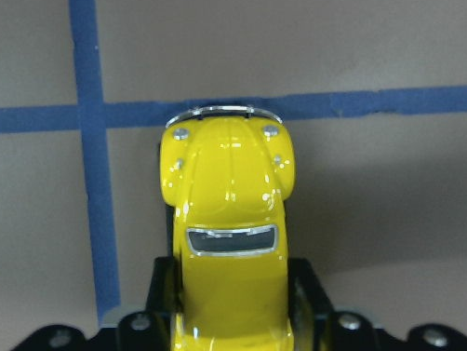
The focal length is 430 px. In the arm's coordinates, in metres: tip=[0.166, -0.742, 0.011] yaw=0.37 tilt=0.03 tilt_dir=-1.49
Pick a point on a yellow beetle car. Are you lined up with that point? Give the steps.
Yellow beetle car: at (227, 155)
Where the gripper would land: (231, 283)
Gap right in the image ≈ -0.002 m
Gap up in the image ≈ 0.050 m
Image right, in the arm's axes = (cos(yaw), sin(yaw)) = (cos(0.37), sin(0.37)) = (0.932, 0.362)
Image up, in the arm's axes = (-sin(yaw), cos(yaw)) = (-0.362, 0.932)
Move = gap right · image right + gap up · image up = -0.002 · (0.932, 0.362) + 0.050 · (-0.362, 0.932) = (-0.020, 0.046) m
Goal = tip + move = (0.166, -0.742) + (-0.020, 0.046) = (0.146, -0.696) m
Length of the move = √((-0.020)² + 0.046²) = 0.050 m
Lined up (within 0.02 m)? 0.050 ≥ 0.02, so no
